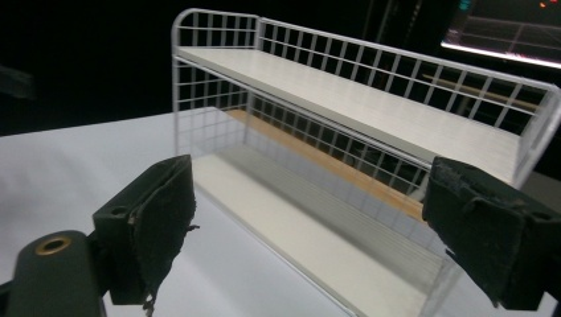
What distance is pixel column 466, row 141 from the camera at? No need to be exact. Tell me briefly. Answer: It's about 25 centimetres away.
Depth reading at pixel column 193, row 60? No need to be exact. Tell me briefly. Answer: Close to 37 centimetres.
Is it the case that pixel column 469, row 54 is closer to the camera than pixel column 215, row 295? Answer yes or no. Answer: no
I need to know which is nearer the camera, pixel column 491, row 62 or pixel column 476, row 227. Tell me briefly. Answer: That would be pixel column 476, row 227.
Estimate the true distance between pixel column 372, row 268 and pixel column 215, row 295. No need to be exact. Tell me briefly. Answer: approx 19 centimetres
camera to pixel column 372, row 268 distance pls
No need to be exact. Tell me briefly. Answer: 35 centimetres from the camera.
